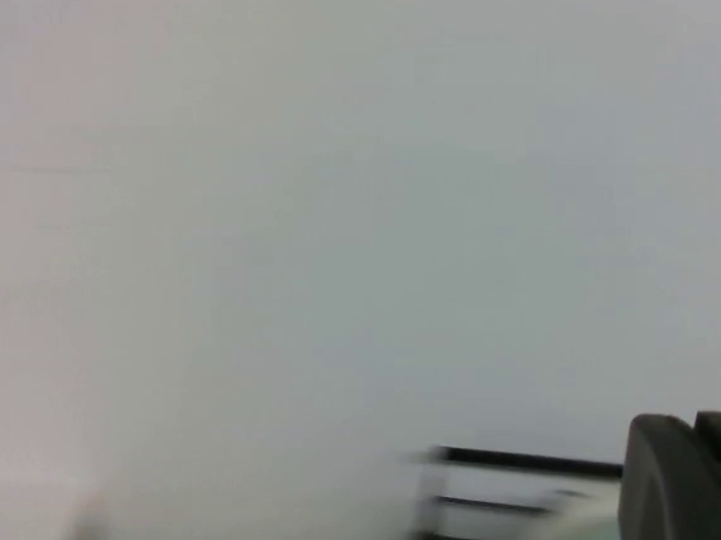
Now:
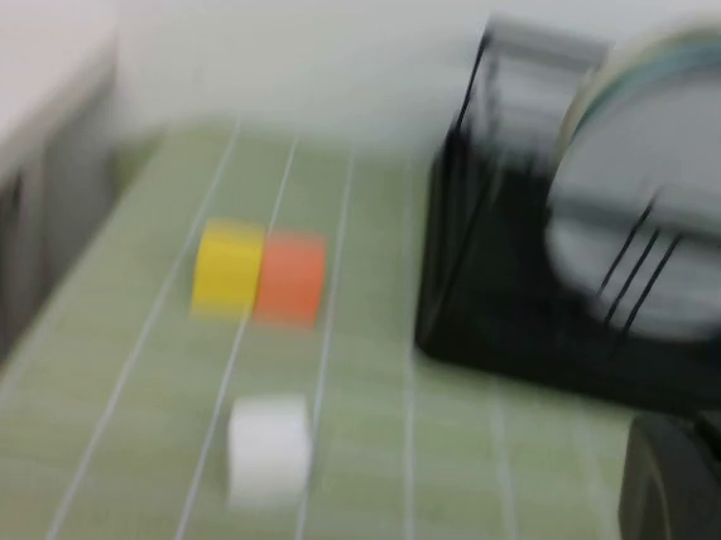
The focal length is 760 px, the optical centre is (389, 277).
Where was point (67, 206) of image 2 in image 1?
out of view
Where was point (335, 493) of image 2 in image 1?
out of view
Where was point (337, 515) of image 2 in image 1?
out of view
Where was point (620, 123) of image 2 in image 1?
out of view
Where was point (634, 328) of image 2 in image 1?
out of view
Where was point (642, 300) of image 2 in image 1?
out of view
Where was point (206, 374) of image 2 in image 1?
out of view
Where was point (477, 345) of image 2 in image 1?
out of view
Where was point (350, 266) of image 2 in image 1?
out of view
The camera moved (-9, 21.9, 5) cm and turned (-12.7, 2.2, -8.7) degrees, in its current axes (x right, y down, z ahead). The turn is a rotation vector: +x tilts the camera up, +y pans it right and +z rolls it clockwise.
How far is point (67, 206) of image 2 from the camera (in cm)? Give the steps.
Match in image 1: out of view, so can't triangulate
Estimated depth ~ 80.7 cm
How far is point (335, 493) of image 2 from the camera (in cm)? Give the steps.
Match in image 1: out of view, so can't triangulate
Estimated depth ~ 37.1 cm
